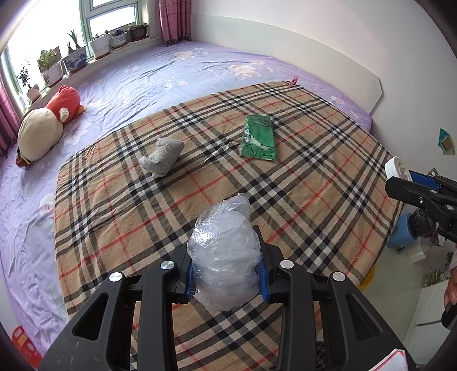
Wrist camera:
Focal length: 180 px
Toward the green plastic packet: must the grey cloth at (162, 160) shift left or right in the frame? right
Is the green plastic packet narrow enough to fit between fingers that open to 30 millimeters? no
